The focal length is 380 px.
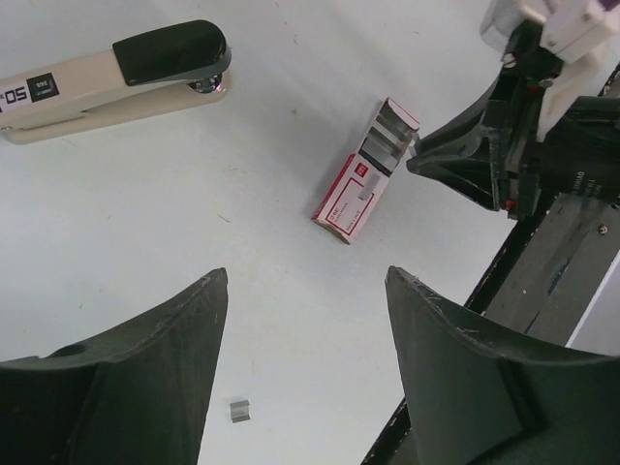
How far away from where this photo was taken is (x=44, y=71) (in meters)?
0.213

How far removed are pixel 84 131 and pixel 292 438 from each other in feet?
0.911

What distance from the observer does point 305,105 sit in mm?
309

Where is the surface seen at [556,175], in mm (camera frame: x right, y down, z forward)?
(139, -34, 215)

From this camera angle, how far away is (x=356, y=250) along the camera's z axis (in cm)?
32.6

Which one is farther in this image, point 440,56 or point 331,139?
point 440,56

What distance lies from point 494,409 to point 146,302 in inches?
9.93

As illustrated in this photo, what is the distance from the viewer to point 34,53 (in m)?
0.244

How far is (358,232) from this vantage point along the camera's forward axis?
0.324 m

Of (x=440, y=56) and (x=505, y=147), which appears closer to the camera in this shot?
(x=505, y=147)

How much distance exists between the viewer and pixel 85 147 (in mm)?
255

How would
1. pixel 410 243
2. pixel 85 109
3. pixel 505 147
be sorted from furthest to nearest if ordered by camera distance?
pixel 410 243, pixel 85 109, pixel 505 147

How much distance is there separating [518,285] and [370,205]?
0.196 meters

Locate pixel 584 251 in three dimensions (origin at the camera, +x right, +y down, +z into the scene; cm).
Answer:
(30.4, 1.8, 42.0)

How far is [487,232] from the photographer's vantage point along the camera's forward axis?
376mm

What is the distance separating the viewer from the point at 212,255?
0.284 metres

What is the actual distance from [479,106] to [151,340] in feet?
0.800

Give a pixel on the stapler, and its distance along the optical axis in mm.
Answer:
(107, 73), 216 mm
